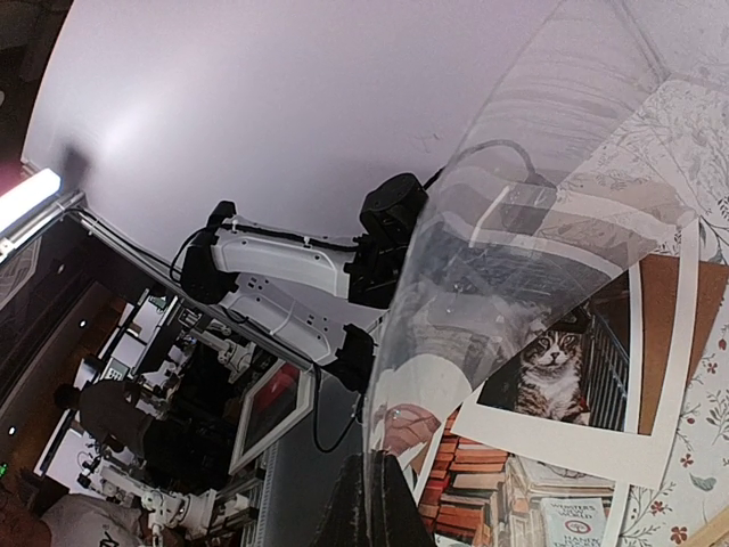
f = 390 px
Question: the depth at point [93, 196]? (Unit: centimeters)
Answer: roughly 69.1cm

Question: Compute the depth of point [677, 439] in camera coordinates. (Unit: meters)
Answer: roughly 0.258m

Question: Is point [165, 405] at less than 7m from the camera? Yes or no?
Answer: yes

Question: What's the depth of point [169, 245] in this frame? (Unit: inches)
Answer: roughly 30.0in

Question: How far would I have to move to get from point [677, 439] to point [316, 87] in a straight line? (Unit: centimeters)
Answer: roughly 68.3cm

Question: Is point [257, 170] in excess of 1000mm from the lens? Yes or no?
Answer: no

